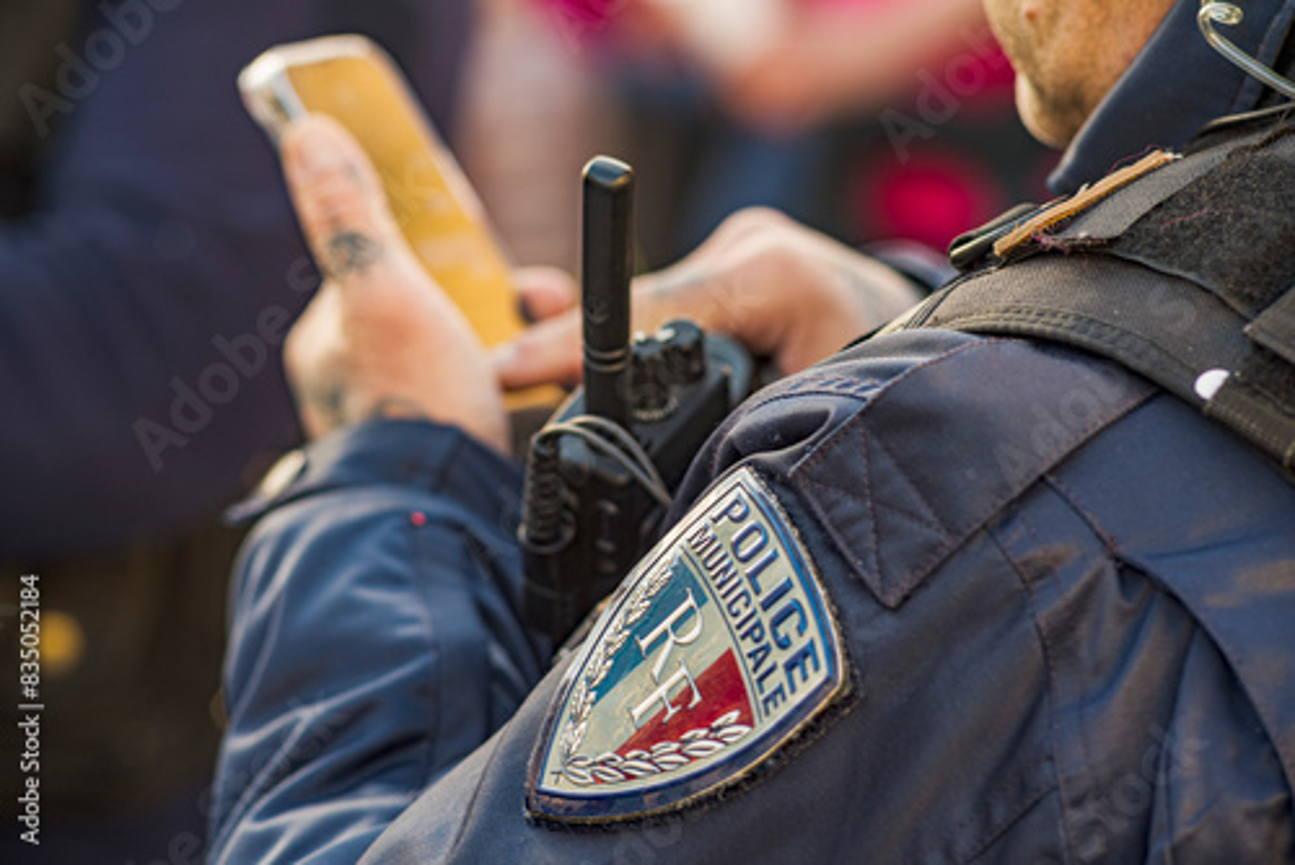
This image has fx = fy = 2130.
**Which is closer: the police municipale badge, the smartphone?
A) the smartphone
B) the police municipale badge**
B

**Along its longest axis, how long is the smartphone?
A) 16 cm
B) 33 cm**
A

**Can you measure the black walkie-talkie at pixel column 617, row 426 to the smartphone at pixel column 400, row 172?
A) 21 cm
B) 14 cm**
A

